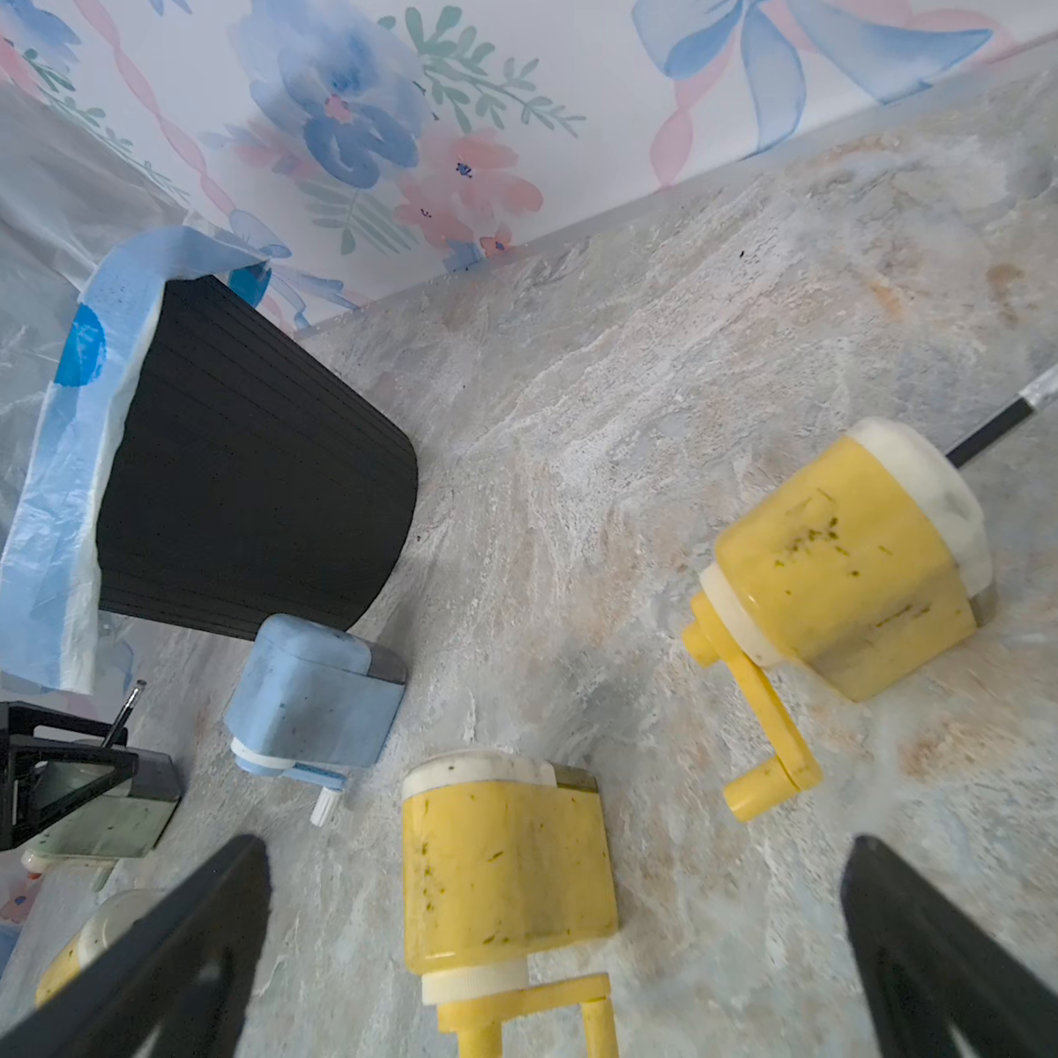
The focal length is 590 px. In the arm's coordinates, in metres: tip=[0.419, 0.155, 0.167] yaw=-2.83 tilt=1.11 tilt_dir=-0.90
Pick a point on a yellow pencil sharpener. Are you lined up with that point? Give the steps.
Yellow pencil sharpener: pixel (505, 843)
Where the gripper would land if lowered vertically: (825, 891)
Error right in the image ≈ -0.085 m
Error up in the image ≈ 0.013 m
Image right, in the arm's axes = (cos(yaw), sin(yaw)) = (cos(-2.83), sin(-2.83)) = (-0.952, -0.307)
Image up, in the arm's axes = (-sin(yaw), cos(yaw)) = (0.307, -0.952)
Move = error right × image right + error up × image up = -0.085 × (-0.952, -0.307) + 0.013 × (0.307, -0.952) = (0.085, 0.014) m
New position = tip + move = (0.419, 0.155) + (0.085, 0.014) = (0.504, 0.169) m
Length of the move = √(0.085² + 0.014²) = 0.086 m
Lined up (within 0.02 m)? 0.086 ≥ 0.02, so no
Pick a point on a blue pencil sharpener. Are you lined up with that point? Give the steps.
Blue pencil sharpener: pixel (316, 696)
Where the gripper would land if lowered vertically: (825, 891)
Error right in the image ≈ -0.230 m
Error up in the image ≈ 0.085 m
Image right, in the arm's axes = (cos(yaw), sin(yaw)) = (cos(-2.83), sin(-2.83)) = (-0.952, -0.307)
Image up, in the arm's axes = (-sin(yaw), cos(yaw)) = (0.307, -0.952)
Move = error right × image right + error up × image up = -0.230 × (-0.952, -0.307) + 0.085 × (0.307, -0.952) = (0.245, -0.010) m
New position = tip + move = (0.419, 0.155) + (0.245, -0.010) = (0.664, 0.145) m
Length of the move = √(0.245² + (-0.010)²) = 0.245 m
Lined up (within 0.02 m)? 0.245 ≥ 0.02, so no
